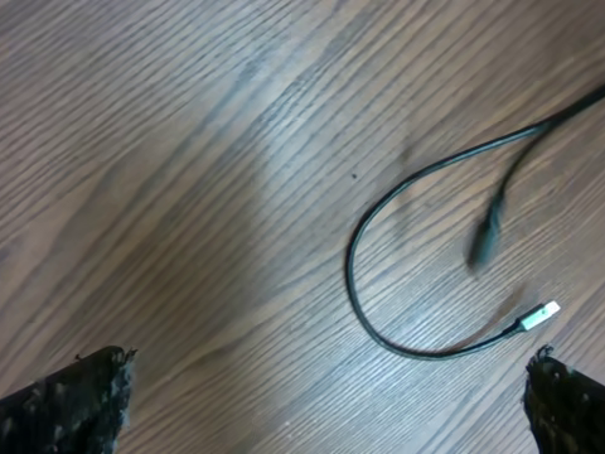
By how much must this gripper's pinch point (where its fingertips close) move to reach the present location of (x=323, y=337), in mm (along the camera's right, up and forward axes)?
(9, -42, 187)

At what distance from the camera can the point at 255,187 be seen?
0.257 meters

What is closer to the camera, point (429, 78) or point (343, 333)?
point (429, 78)

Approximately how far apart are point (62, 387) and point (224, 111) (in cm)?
19.7

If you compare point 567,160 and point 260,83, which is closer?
point 260,83

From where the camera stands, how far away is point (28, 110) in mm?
234

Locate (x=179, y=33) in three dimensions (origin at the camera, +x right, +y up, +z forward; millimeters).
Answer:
(-69, 109, 236)

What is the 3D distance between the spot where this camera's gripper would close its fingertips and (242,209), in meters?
0.175

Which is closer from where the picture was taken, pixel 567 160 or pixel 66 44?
pixel 66 44

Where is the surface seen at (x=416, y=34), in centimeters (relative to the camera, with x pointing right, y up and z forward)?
(7.2, 12.1, 25.3)

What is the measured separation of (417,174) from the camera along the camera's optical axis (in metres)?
0.269

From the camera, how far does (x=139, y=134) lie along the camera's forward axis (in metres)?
0.243

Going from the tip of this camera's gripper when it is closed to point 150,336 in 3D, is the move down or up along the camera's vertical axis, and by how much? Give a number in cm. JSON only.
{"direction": "down", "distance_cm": 3.5}

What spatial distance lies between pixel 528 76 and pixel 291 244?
197mm

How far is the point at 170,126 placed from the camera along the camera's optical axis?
0.802ft

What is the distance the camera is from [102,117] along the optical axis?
23.9 centimetres

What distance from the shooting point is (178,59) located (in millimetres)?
238

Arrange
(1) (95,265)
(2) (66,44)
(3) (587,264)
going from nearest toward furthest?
(2) (66,44), (1) (95,265), (3) (587,264)

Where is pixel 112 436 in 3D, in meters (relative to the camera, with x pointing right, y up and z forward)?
(-0.042, -0.047, 0.093)

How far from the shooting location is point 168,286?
0.261m

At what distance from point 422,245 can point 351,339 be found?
8.3 centimetres

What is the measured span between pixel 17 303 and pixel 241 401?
0.489 ft

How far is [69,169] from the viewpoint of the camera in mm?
242

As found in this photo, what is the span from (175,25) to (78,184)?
106 millimetres

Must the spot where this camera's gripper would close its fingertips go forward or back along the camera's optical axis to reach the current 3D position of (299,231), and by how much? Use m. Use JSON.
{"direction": "forward", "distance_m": 0.171}

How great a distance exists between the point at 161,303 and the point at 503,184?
243 millimetres

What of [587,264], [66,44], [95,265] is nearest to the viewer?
[66,44]
